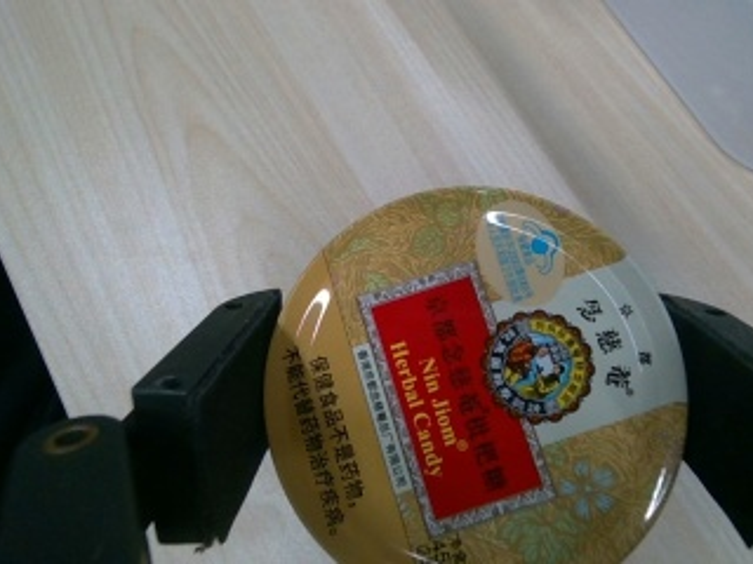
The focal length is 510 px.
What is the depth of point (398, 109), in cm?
16.3
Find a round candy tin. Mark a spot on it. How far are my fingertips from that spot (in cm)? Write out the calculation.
Where the fingertips would meet: pixel (453, 311), depth ≈ 11.2 cm
Round candy tin: pixel (478, 398), depth ≈ 7.8 cm
Forward = object depth - fingertip depth = 7.8 - 11.2 = -3.4 cm
Right of the fingertips ≈ 0.1 cm
Down from the fingertips ≈ 1.1 cm
Total distance = √(forward² + right² + down²) = √((-3.4)² + 0.1² + 1.1²) = 3.6 cm
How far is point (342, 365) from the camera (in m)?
0.080
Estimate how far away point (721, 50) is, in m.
0.167
